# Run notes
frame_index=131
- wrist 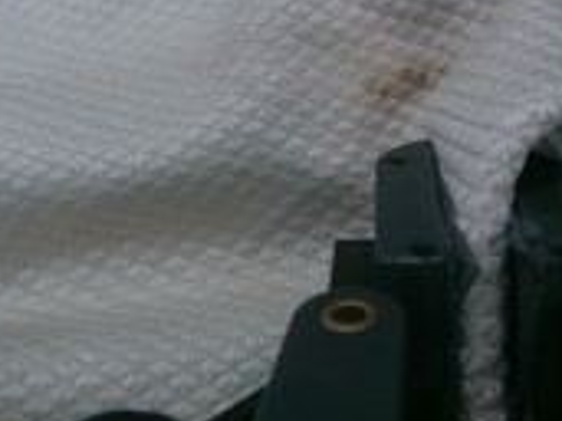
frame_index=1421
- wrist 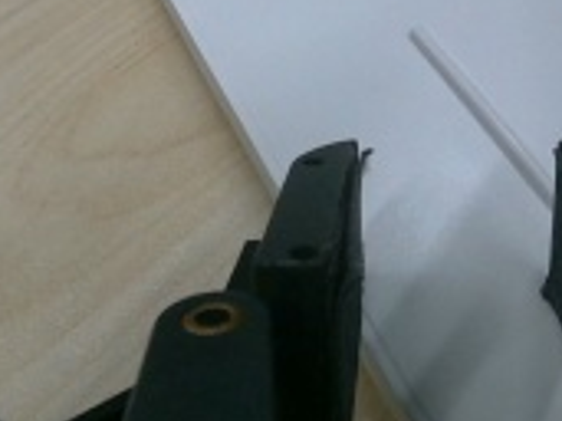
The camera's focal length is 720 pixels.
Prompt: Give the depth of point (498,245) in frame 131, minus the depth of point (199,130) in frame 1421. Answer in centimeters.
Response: -6.4

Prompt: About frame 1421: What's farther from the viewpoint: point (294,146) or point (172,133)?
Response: point (172,133)

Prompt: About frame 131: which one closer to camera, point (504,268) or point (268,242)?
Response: point (504,268)

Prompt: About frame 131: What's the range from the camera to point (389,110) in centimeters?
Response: 11.0

